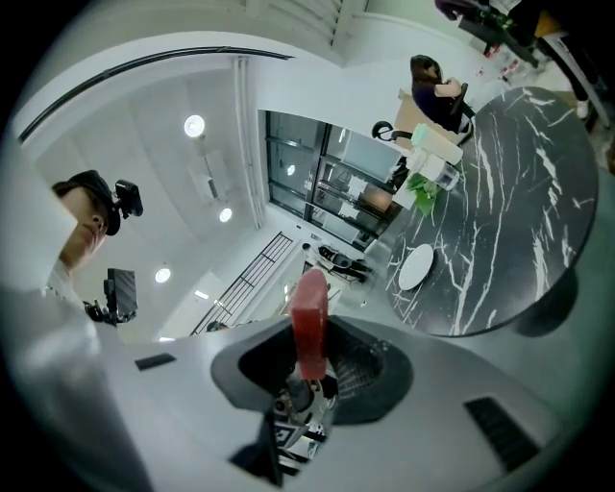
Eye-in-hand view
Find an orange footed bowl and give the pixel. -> orange footed bowl not visible
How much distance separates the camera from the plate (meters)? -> 0.39 m
